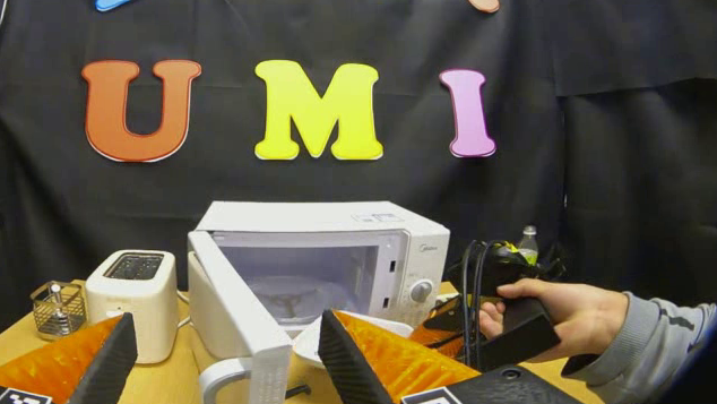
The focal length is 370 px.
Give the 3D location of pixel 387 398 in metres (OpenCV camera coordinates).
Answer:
(0.013, 0.062, 0.089)

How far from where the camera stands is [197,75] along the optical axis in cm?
76.0

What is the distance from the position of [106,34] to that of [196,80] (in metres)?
0.286

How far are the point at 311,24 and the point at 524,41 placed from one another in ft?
2.460

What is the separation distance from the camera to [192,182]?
79.1cm

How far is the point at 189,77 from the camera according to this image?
751 millimetres

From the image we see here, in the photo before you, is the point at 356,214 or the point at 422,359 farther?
the point at 356,214

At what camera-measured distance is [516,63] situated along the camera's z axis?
3.478 feet

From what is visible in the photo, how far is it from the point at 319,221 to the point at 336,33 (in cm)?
62.3

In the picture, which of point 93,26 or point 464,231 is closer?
point 93,26

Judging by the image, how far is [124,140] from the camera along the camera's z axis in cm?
70.8

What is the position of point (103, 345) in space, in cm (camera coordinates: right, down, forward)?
(-8.1, 6.1, 9.3)

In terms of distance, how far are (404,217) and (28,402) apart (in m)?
0.612

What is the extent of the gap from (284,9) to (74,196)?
0.783m

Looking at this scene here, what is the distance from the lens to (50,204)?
25.47 inches

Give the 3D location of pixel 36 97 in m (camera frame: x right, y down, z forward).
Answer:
(-0.769, -0.283, 0.586)

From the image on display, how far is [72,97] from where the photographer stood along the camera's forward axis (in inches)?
24.97

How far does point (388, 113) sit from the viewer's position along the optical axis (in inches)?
38.10

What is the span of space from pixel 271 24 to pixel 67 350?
941 millimetres

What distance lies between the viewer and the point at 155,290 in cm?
41.6

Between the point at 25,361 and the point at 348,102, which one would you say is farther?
the point at 348,102

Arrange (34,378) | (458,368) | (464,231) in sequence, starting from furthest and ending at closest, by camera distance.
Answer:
(464,231) > (458,368) > (34,378)

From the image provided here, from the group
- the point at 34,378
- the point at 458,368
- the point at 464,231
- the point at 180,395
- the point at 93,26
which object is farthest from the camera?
the point at 464,231
